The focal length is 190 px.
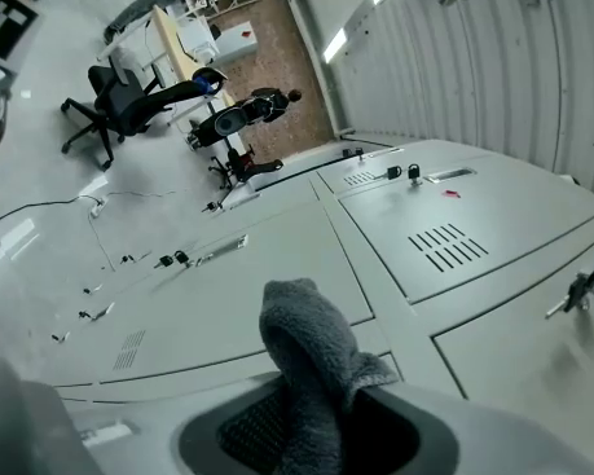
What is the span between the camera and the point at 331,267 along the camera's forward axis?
0.686ft

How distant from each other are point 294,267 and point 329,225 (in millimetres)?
93

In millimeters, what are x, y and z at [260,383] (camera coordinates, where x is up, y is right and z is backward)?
(-66, -19, -75)

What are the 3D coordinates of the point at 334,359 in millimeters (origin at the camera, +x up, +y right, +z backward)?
(-53, 16, -73)

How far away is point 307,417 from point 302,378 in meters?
0.018

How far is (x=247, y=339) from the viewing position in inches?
6.57

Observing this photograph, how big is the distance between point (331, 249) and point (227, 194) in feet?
12.594

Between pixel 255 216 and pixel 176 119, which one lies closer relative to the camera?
pixel 255 216

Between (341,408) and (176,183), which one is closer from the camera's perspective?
(341,408)

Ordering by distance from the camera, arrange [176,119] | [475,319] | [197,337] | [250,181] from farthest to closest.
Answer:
1. [250,181]
2. [176,119]
3. [197,337]
4. [475,319]

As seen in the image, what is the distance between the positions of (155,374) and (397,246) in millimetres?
317

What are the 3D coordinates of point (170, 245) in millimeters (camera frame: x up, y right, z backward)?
(-13, -419, -603)

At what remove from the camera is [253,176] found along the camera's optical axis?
12.982ft

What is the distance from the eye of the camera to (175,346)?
0.197m

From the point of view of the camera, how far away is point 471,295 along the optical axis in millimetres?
114

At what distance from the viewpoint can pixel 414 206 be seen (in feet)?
0.839

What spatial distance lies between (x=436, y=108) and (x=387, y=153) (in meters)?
1.938

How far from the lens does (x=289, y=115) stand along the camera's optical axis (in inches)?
179.91

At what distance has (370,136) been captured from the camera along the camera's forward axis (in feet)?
11.897

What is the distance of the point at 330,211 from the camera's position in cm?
33.1

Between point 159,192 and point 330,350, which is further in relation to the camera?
point 159,192

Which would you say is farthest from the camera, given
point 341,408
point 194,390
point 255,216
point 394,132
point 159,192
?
point 394,132

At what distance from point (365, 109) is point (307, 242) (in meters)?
4.216
